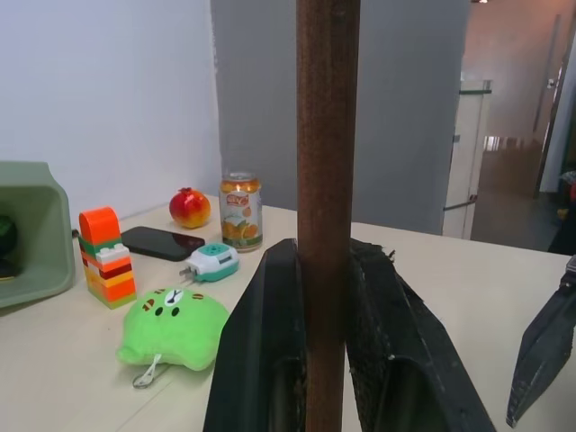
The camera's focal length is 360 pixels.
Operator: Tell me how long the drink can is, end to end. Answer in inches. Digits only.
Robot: 4.8
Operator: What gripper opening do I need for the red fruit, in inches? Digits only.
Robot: 3.0
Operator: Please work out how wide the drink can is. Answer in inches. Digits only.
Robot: 2.5
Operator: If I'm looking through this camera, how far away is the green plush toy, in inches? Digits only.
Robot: 12.4
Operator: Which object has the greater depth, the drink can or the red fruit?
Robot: red fruit
